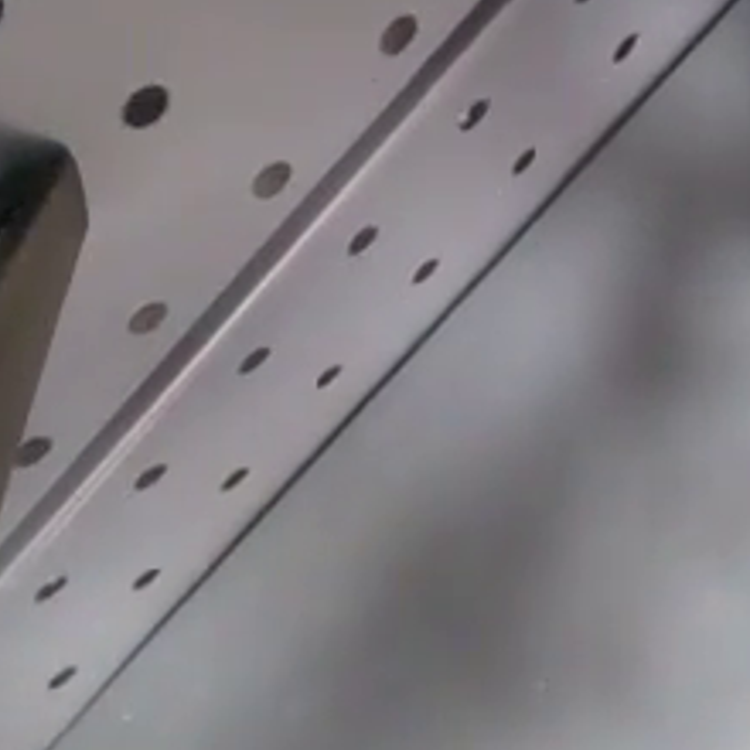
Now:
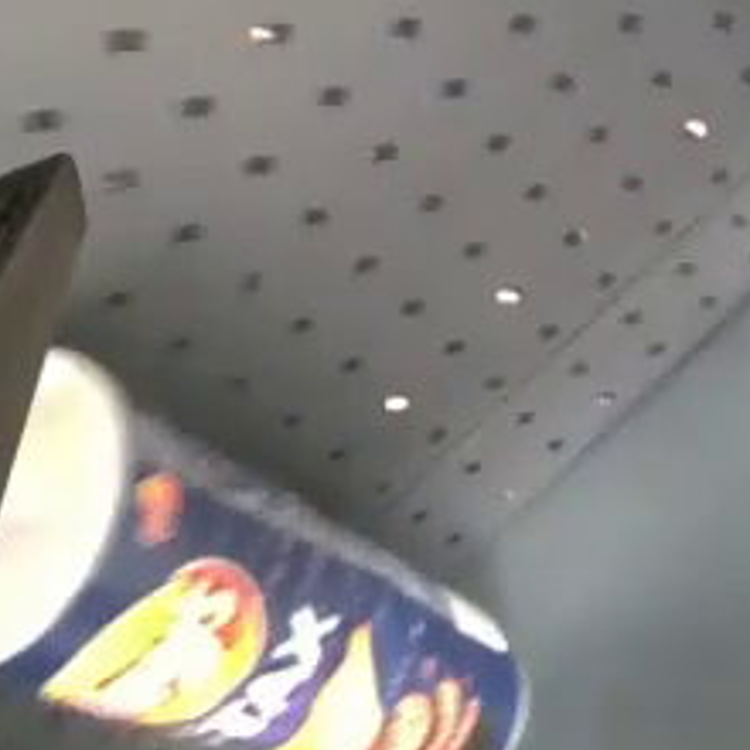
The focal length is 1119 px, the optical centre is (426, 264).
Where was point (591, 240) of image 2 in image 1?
out of view
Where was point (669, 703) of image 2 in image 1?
out of view
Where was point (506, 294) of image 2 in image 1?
out of view
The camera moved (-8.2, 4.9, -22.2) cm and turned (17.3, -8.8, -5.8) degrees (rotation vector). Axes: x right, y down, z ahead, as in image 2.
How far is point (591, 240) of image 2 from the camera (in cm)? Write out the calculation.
Same point in image 1: out of view, so can't triangulate
Depth ≈ 34.7 cm
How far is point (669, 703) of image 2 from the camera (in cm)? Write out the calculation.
Same point in image 1: out of view, so can't triangulate
Depth ≈ 34.9 cm
